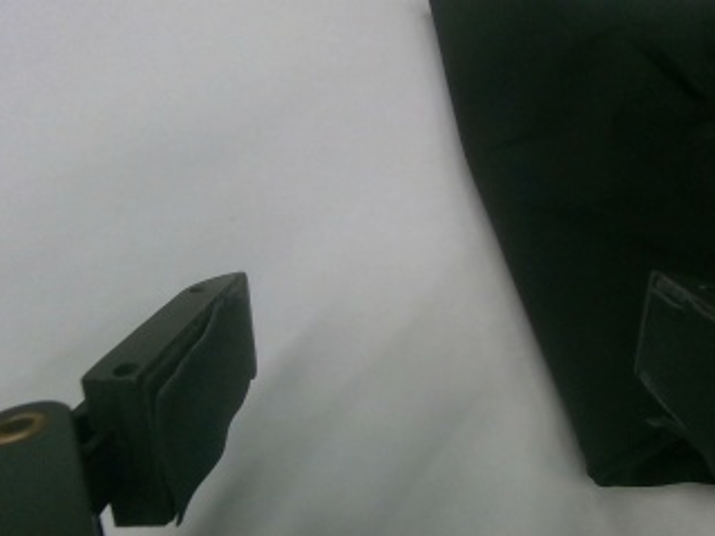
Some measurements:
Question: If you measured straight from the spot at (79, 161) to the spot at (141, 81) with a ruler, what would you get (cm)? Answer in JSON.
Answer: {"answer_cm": 3.7}

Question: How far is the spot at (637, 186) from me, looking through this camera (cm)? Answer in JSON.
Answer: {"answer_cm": 15.1}

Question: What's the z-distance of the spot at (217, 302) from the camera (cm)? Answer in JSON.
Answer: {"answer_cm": 8.8}

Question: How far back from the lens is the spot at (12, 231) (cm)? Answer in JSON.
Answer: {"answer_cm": 13.6}

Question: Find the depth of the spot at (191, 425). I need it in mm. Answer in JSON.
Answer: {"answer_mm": 75}

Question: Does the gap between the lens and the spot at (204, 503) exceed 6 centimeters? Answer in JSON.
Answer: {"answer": true}

